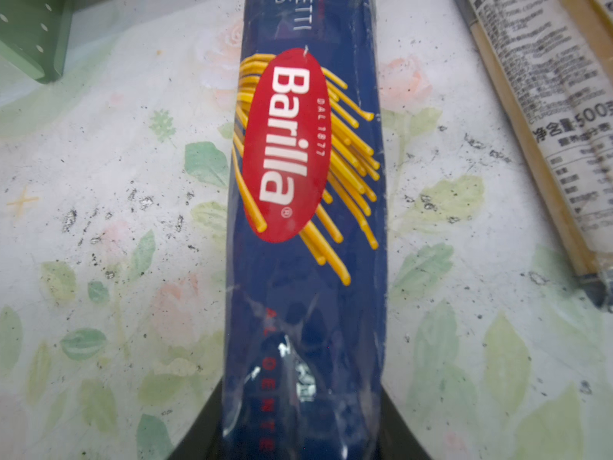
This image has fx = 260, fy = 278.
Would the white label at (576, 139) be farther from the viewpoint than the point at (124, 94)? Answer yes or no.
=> no
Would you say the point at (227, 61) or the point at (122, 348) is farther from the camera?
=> the point at (227, 61)
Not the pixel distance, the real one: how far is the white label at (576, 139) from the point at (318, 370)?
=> 17.7cm
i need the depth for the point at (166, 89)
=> 23.1cm
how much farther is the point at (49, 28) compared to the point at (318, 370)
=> 20.0cm
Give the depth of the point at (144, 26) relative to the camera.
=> 26.1cm
